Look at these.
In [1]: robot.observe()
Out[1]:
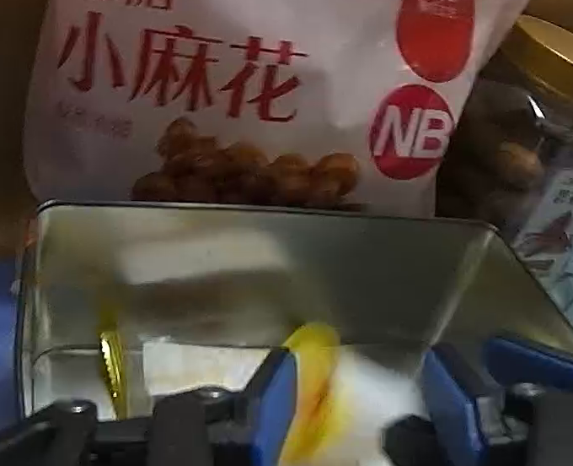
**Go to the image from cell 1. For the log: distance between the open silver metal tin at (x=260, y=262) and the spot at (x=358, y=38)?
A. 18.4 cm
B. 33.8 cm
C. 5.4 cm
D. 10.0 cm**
D. 10.0 cm

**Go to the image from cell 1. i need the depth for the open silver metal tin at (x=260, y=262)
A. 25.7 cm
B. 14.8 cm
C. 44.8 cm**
A. 25.7 cm

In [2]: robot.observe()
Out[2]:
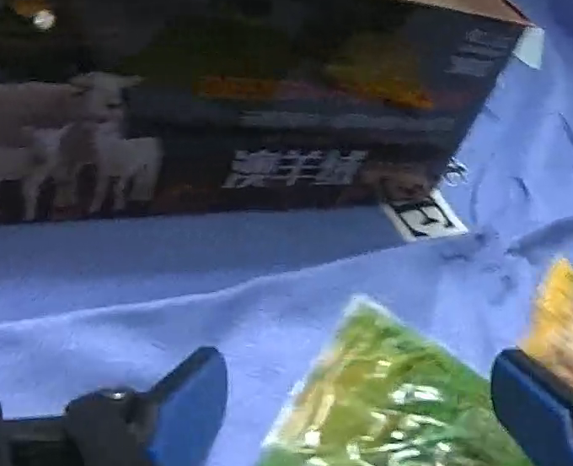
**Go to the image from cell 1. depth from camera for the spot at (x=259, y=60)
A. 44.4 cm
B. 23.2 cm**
B. 23.2 cm

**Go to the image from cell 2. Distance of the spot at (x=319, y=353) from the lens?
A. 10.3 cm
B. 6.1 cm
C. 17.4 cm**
C. 17.4 cm

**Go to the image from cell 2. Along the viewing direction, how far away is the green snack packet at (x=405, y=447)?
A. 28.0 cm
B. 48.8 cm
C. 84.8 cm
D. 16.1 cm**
D. 16.1 cm

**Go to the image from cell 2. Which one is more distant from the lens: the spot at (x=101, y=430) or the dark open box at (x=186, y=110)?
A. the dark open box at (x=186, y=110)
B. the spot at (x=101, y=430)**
A. the dark open box at (x=186, y=110)

